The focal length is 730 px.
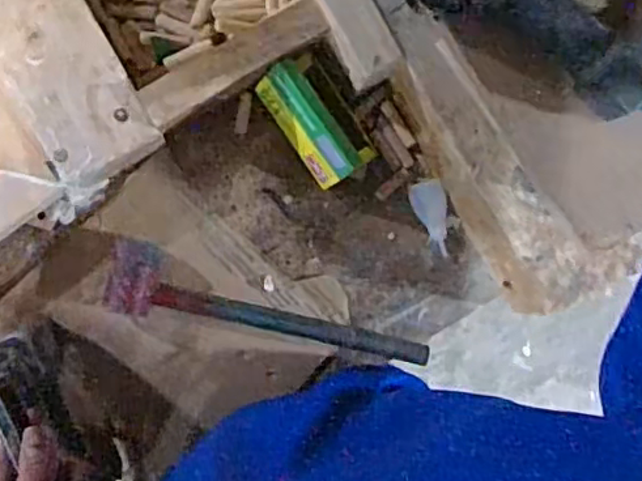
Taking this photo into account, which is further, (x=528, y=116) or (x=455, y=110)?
(x=455, y=110)

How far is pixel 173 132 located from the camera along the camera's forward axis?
27.85 inches

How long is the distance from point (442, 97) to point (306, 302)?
0.238 metres

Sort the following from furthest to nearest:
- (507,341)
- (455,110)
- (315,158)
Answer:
(507,341), (315,158), (455,110)

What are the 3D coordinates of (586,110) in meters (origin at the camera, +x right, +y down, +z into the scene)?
(0.196, -0.097, 0.565)

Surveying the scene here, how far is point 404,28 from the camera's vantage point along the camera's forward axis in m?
0.637

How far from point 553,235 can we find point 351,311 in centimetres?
20.4

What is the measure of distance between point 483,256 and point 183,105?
0.332m

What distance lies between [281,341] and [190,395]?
105mm

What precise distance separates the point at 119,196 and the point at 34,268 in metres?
0.108

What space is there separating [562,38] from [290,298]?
1.121 ft

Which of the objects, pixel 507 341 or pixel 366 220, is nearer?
pixel 366 220

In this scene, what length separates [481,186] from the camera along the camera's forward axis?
0.659 metres

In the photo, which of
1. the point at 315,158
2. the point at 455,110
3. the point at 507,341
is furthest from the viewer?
the point at 507,341

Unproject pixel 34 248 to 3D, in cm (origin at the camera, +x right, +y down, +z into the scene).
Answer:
(-27.9, 0.8, 69.3)

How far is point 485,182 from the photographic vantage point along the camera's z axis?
0.657 meters

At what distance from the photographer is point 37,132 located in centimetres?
64.9

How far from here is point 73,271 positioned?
2.324ft

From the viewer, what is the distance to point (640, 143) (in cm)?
56.3

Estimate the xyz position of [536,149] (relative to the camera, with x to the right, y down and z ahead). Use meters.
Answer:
(0.165, -0.070, 0.580)

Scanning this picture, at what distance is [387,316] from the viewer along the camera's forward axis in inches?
29.27

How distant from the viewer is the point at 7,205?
65.2 cm

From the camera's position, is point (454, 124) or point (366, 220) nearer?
point (454, 124)
